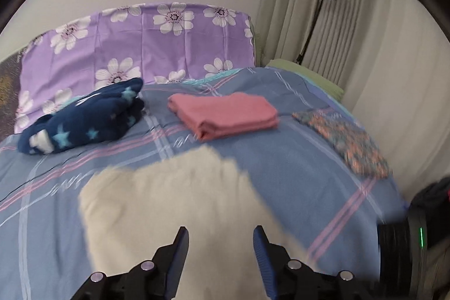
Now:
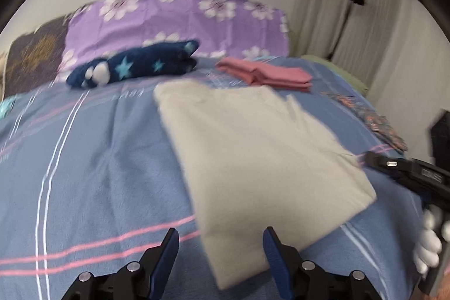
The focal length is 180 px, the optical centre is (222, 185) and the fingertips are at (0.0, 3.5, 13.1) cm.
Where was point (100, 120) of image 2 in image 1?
[47, 225]
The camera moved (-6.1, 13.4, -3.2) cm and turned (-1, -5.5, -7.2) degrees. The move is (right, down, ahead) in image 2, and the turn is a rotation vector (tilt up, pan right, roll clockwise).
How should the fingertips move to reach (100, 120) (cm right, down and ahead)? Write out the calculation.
In image 1: (47, 225)
Lens distortion: too large to triangulate
Estimated depth ≈ 21.4 cm
Right of the camera ≈ -18.4 cm
Down from the camera ≈ -9.8 cm
Offset = (right, down, depth) - fingertips = (-18.4, -9.8, 21.4) - (0.0, 3.5, 13.1) = (-18.4, -13.3, 8.3) cm
Would the fingertips close on that exact spot? no
